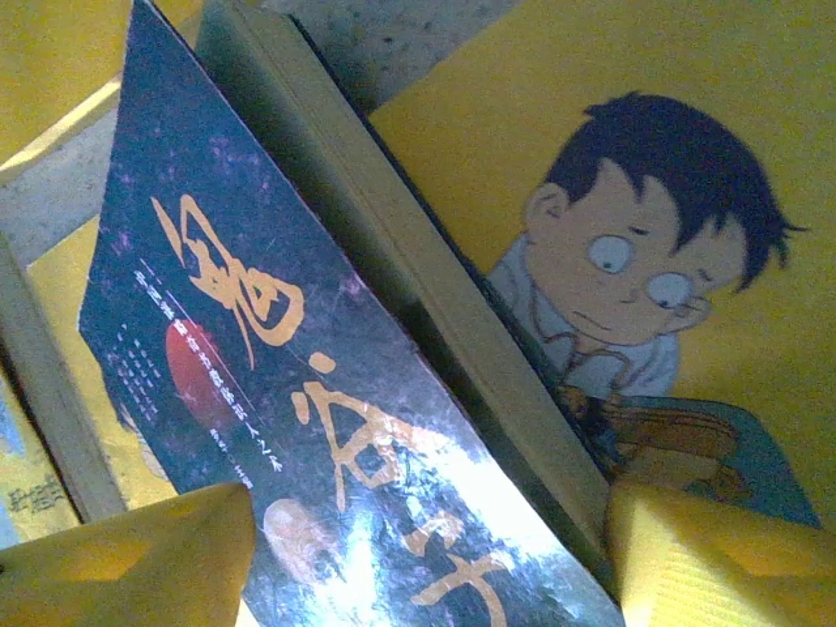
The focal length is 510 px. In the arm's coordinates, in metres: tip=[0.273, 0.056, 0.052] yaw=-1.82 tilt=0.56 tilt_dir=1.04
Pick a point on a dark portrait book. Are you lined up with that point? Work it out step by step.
Dark portrait book: pixel (302, 391)
Going straight down, the gripper lands at: (443, 491)
Error right in the image ≈ -0.035 m
Error up in the image ≈ 0.013 m
Image right, in the arm's axes = (cos(yaw), sin(yaw)) = (cos(-1.82), sin(-1.82)) = (-0.247, -0.969)
Image up, in the arm's axes = (-sin(yaw), cos(yaw)) = (0.969, -0.247)
Move = error right · image right + error up · image up = -0.035 · (-0.247, -0.969) + 0.013 · (0.969, -0.247) = (0.021, 0.031) m
Goal = tip + move = (0.273, 0.056) + (0.021, 0.031) = (0.294, 0.087) m
Distance to move = √(0.021² + 0.031²) = 0.037 m
Lined up (within 0.02 m)? 0.037 ≥ 0.02, so no
